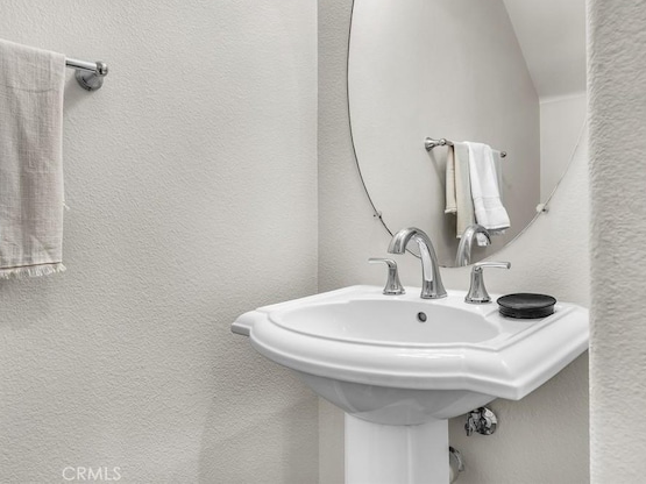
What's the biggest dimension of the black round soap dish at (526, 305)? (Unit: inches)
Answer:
approx. 4.2 inches
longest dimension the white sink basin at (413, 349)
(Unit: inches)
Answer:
approx. 22.7 inches
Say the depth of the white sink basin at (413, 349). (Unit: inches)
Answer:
approx. 38.2 inches
